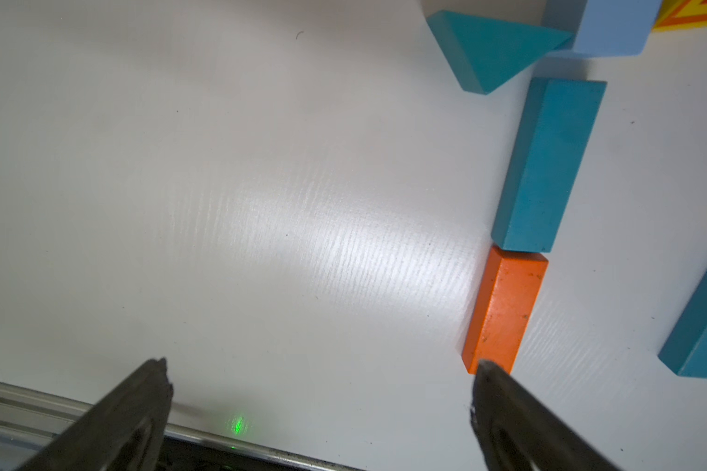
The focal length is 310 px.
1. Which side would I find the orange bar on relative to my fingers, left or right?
right
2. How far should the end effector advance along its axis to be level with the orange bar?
about 86mm
